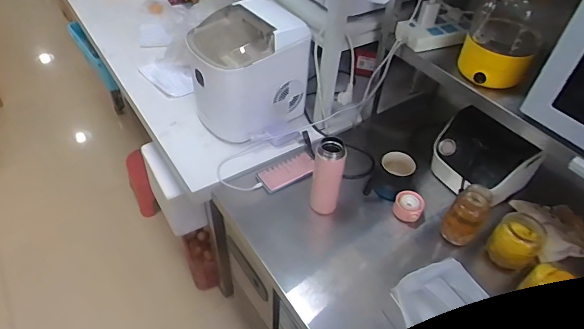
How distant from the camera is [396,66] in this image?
128.7 centimetres

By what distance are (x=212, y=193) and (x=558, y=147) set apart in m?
0.746

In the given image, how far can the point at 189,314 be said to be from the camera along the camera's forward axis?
5.612ft

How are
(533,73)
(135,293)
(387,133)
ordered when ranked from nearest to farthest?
(533,73) → (387,133) → (135,293)

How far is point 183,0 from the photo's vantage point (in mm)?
1691

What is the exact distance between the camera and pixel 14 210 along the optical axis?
6.141ft

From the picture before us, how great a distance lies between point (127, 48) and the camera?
1477 mm

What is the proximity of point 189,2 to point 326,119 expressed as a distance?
924mm

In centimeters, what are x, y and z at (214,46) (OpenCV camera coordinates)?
(-20.0, -30.5, 103.7)

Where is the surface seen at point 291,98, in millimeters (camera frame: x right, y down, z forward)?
(-3, -185, 1126)

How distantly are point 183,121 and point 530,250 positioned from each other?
3.016 feet

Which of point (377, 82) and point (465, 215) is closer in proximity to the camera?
point (465, 215)

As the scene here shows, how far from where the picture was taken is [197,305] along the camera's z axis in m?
1.724

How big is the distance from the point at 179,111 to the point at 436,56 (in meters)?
0.723

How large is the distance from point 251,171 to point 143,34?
850 mm

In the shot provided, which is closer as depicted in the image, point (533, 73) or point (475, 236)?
point (533, 73)

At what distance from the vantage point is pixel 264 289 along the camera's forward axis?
99.4cm

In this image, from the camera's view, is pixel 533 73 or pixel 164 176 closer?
pixel 533 73

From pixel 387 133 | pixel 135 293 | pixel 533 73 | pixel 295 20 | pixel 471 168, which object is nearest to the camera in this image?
pixel 533 73

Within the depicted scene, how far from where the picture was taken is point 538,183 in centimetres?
91.1

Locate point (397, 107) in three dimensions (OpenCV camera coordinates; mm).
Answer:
(355, -191, 1353)

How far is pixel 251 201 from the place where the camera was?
985 millimetres

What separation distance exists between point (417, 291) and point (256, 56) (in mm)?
667
